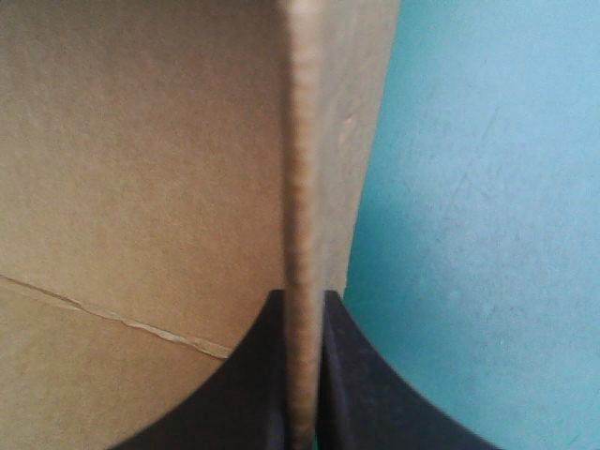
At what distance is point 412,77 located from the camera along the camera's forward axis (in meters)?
0.349

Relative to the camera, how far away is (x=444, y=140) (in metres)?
0.333

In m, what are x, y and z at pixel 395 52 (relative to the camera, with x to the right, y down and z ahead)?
(0.073, -0.115, 0.355)

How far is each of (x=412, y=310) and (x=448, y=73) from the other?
174 millimetres

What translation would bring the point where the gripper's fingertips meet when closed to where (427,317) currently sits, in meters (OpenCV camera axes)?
(0.085, 0.044, 0.189)

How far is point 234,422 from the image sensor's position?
6.5cm

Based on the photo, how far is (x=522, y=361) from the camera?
0.966ft

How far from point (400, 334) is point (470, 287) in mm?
56

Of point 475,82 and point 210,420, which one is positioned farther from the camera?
point 475,82

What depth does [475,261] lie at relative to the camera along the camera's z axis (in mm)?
312

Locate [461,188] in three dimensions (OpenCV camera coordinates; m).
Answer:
(0.113, -0.010, 0.324)

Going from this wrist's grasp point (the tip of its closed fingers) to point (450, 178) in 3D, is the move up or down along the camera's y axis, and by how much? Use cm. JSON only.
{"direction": "up", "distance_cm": 4.9}

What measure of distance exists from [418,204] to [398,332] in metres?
0.089

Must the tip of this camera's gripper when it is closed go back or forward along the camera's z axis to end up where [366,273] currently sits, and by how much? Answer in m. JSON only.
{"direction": "forward", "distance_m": 0.204}

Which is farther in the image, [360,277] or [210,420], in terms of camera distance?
[360,277]

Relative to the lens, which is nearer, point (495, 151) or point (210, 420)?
point (210, 420)

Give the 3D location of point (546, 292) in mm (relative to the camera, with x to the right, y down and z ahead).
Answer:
(159, 57, 300)

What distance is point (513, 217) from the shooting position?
31.3 centimetres

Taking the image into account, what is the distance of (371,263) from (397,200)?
0.049 m

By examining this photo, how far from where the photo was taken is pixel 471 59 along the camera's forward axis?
341 millimetres

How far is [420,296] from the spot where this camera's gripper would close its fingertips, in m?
0.212

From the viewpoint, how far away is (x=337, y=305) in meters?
0.109

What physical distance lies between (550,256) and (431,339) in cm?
9.4

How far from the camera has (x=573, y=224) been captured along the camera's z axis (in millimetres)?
304
